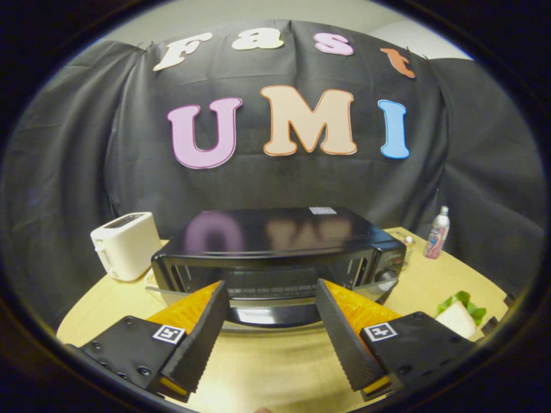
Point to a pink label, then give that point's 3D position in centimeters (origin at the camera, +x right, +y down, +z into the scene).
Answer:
(437, 232), at (49.9, 8.5, 41.2)

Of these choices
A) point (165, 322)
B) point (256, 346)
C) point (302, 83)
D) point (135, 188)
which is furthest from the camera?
point (135, 188)

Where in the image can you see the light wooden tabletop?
(278,367)

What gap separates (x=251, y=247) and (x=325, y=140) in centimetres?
57.5

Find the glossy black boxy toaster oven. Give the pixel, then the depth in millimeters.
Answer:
(278, 246), 209 millimeters

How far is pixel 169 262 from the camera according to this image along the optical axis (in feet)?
0.594

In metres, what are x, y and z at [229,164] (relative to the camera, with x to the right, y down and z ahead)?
(-0.164, -0.176, 0.651)

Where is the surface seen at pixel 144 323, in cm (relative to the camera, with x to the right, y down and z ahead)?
(-6.8, 6.7, 5.9)

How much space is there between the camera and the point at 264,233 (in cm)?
25.0

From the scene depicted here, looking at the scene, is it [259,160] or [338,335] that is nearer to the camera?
[338,335]

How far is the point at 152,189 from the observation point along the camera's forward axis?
663 millimetres

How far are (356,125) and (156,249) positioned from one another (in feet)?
2.891

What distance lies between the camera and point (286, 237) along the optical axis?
0.234 metres

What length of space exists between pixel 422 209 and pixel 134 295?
1.189 m

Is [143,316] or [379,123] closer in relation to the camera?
[143,316]

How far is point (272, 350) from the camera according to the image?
20.4 centimetres

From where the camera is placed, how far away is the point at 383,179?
0.685 metres

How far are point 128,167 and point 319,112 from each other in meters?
0.832

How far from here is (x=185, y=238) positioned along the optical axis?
9.14 inches

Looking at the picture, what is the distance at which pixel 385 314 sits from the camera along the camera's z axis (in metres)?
0.079

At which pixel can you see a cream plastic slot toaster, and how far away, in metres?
(126,245), 0.370 metres
